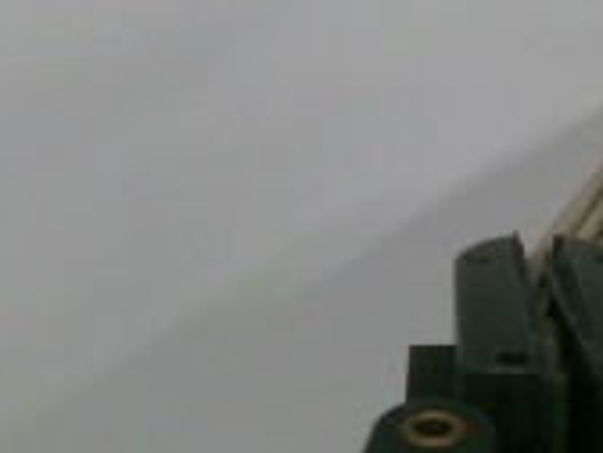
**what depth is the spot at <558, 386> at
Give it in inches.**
around 3 in

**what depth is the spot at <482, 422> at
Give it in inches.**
around 3 in

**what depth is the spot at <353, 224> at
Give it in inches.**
around 6 in

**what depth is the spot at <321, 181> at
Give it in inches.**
around 6 in

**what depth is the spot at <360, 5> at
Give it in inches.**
around 7 in

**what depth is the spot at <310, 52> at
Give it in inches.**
around 7 in

